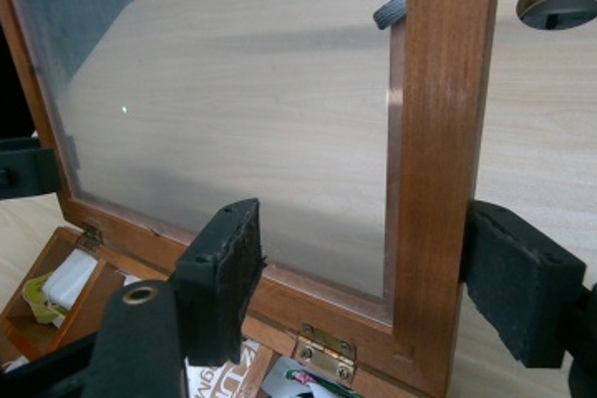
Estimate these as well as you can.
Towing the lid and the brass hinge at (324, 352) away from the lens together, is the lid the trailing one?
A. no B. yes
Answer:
A
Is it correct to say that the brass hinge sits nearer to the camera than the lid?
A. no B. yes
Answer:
B
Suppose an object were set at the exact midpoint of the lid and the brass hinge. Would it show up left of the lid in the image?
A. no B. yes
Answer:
A
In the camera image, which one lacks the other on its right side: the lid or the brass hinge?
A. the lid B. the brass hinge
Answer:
B
